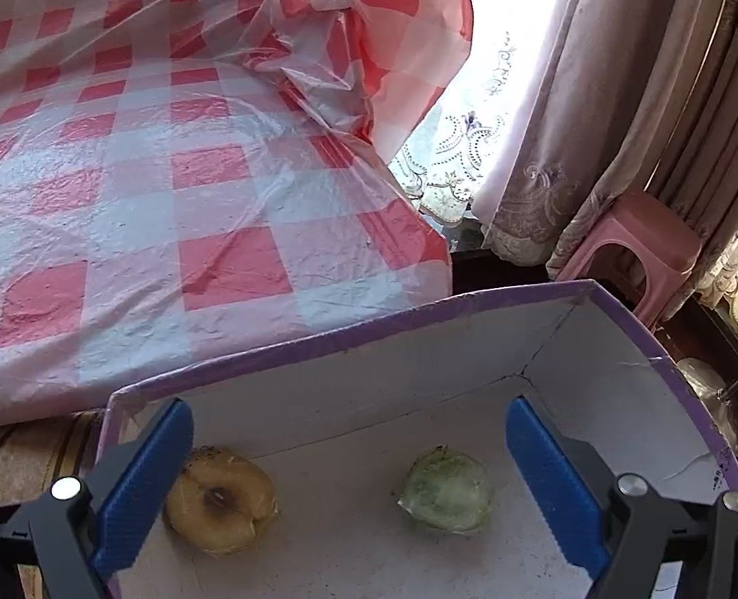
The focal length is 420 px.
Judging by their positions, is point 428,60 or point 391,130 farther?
point 391,130

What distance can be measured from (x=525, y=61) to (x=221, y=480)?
3.458ft

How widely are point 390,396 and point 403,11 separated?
12.23 inches

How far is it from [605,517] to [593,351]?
0.789 ft

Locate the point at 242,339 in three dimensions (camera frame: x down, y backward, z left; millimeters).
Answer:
(19, -186, 59)

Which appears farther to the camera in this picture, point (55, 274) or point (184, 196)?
point (184, 196)

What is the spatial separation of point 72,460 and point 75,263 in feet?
0.369

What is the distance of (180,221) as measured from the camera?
233 millimetres

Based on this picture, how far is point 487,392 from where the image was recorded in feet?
1.059

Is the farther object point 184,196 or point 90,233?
point 184,196

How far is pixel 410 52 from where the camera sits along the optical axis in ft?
1.053

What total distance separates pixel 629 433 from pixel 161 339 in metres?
0.309

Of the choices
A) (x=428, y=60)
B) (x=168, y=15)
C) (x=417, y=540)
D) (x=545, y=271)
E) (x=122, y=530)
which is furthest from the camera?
(x=545, y=271)

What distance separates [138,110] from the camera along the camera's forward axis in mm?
332

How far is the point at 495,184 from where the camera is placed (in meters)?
1.109

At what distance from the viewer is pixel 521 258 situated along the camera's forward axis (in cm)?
115.7

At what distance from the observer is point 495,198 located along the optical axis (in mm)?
1124

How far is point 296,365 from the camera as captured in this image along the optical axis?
19.3 cm

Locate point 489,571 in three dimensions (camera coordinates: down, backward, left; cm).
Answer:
(18.0, -22.4, -8.2)

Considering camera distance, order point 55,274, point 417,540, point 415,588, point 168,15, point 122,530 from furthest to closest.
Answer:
point 168,15
point 417,540
point 415,588
point 55,274
point 122,530

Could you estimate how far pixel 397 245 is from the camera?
249 millimetres

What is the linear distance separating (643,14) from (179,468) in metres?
1.042

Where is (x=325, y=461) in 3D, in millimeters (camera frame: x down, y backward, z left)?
(108, -262, 28)
